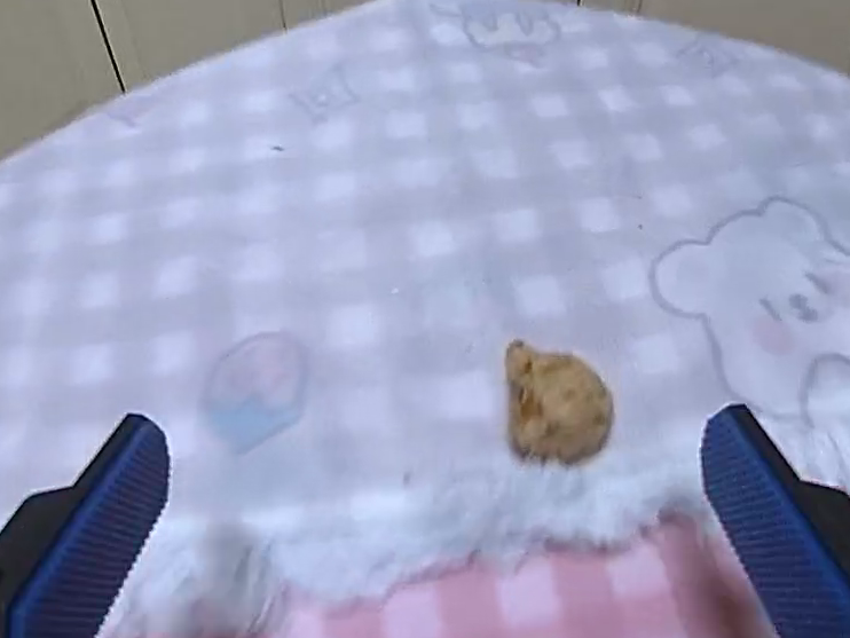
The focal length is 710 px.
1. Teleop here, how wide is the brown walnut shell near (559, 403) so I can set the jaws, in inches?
0.9 inches.
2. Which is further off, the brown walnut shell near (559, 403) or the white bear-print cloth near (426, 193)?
The white bear-print cloth.
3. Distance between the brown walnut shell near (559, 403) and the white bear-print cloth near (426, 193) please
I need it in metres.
0.082 metres.
